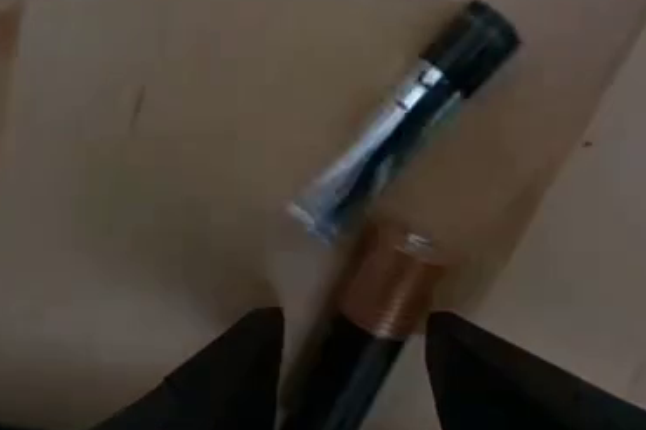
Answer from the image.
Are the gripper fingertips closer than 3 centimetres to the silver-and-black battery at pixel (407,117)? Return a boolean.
False
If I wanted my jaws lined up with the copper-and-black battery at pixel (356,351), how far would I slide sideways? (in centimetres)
Right 0.1 centimetres
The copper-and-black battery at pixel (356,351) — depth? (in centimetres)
10.6 centimetres
